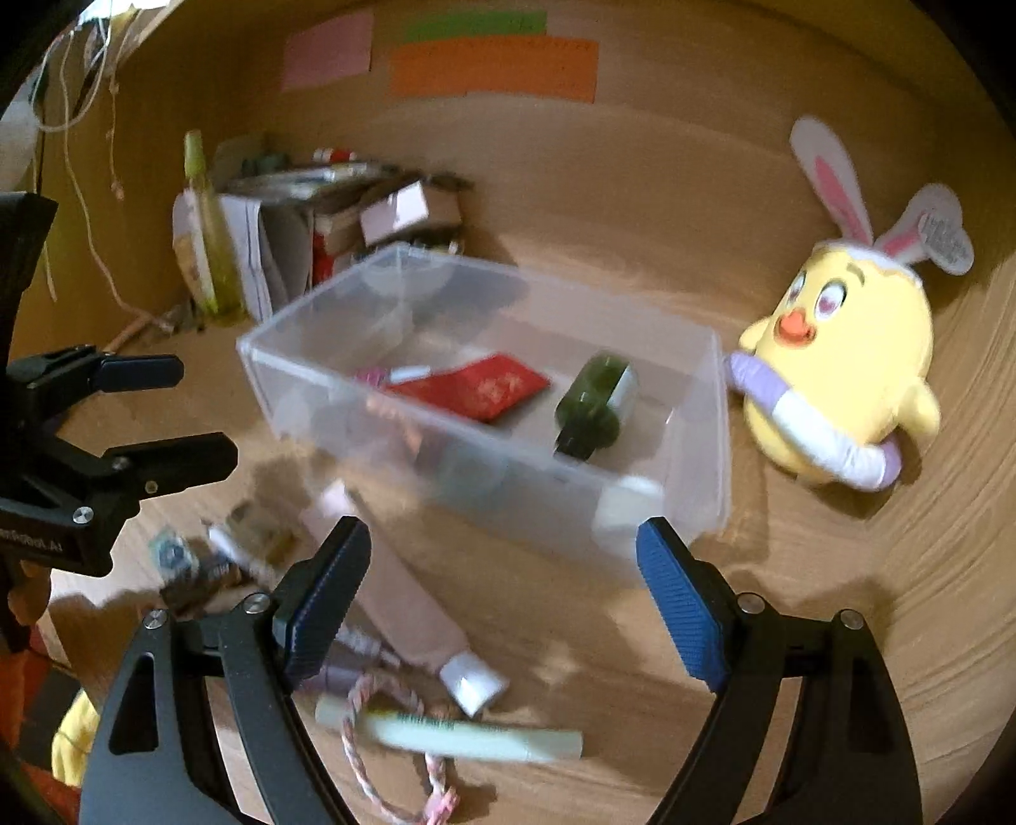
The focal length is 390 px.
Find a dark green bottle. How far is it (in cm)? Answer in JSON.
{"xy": [597, 402], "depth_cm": 21.8}
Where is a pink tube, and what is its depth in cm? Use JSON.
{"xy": [418, 628], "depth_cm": 15.8}
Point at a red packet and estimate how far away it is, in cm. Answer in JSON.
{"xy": [477, 391], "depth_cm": 26.7}
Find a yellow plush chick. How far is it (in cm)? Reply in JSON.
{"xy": [827, 319], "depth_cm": 17.5}
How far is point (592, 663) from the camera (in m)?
0.154
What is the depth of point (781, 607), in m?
0.168
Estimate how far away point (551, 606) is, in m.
0.176
